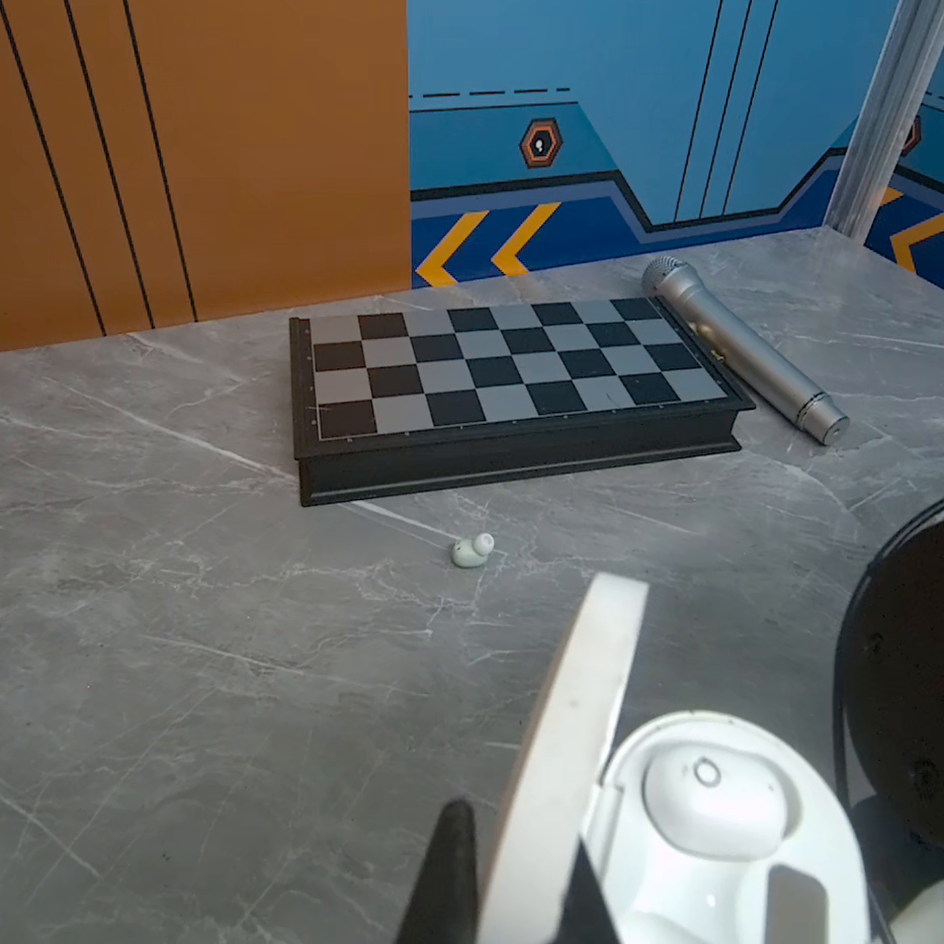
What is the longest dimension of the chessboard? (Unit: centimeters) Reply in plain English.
Probably 31.5cm.

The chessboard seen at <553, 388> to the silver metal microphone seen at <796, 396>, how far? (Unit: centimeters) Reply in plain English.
Looks like 19.5cm.

